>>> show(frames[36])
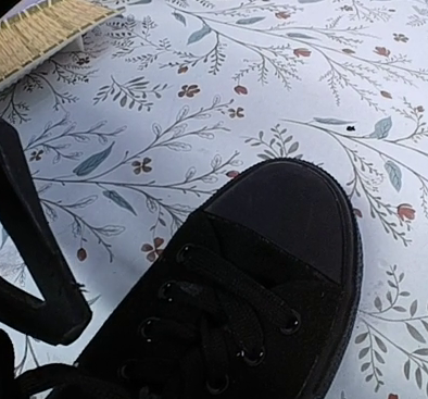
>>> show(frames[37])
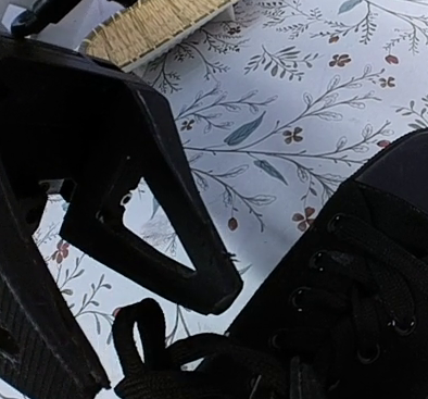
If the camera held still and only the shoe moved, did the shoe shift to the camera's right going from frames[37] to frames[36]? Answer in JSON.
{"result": "no"}
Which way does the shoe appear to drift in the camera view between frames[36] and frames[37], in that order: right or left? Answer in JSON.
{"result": "right"}
